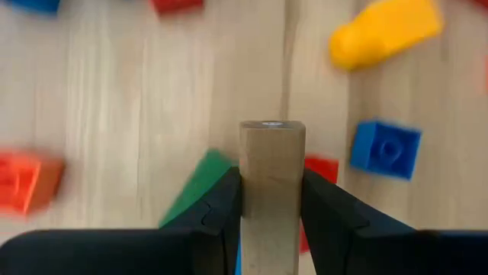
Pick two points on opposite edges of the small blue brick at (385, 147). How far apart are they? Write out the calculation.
True size ≈ 3.1 cm
Edges: (380, 173), (390, 124)
Size in the image = √((390 − 380)² + (173 − 124)²) = 50 px
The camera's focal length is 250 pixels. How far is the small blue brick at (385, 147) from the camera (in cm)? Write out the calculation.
Depth = focal length × true size / size in the image = 250 × 3.1 / 50 = 15.5 cm
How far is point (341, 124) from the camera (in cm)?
17.3
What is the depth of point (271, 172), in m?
0.093
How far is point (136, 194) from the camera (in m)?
0.163
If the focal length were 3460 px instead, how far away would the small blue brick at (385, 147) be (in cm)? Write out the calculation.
Depth = focal length × true size / size in the image = 3460 × 3.1 / 50 = 214.5 cm
